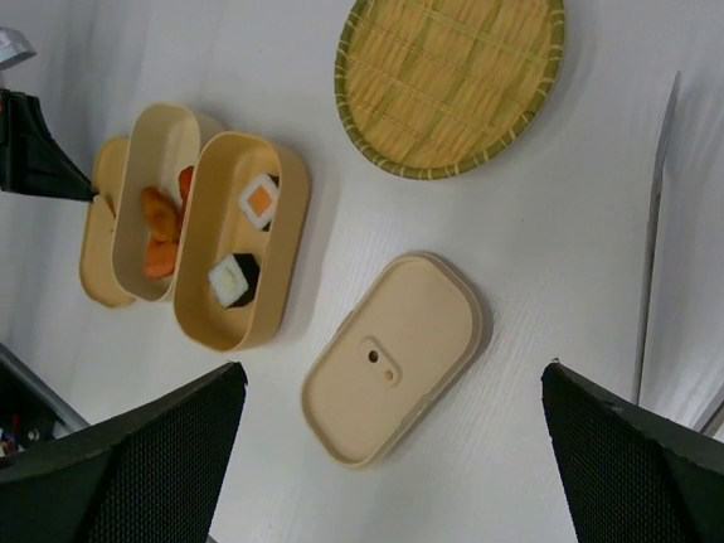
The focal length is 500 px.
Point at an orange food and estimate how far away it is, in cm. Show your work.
Position in the image: (160, 213)
Edges: (144, 217), (177, 211)
Size in pixels = √((177 − 144)² + (217 − 211)²) = 34 px
True size ≈ 3.4 cm
Distance = focal length × true size / size in pixels = 500 × 3.4 / 34 = 50.0 cm
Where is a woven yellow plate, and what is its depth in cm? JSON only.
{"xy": [443, 81], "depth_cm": 36.7}
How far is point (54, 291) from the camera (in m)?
0.622
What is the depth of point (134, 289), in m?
0.495
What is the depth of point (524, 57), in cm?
33.3
